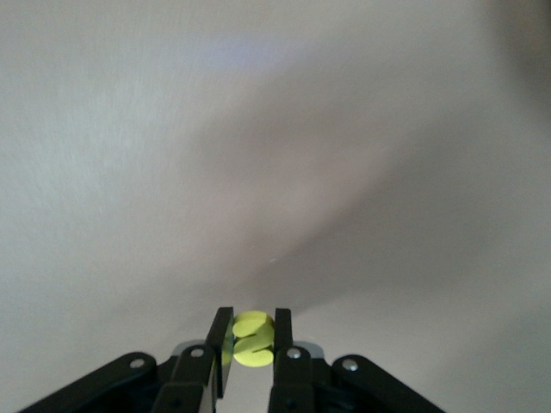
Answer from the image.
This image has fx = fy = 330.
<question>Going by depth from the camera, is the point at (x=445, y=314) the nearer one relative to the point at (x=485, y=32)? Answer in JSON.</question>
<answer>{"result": false}</answer>
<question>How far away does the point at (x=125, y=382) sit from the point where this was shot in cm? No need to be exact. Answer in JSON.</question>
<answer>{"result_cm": 10}</answer>
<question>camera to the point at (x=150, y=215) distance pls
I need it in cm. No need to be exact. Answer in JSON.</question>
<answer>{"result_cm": 17}</answer>
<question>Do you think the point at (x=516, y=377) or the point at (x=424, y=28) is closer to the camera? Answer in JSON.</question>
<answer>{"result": "point at (x=424, y=28)"}</answer>
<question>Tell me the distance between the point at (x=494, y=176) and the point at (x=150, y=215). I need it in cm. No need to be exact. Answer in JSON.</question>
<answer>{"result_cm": 18}</answer>
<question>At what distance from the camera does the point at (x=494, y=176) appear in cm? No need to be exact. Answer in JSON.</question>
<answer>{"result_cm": 18}</answer>
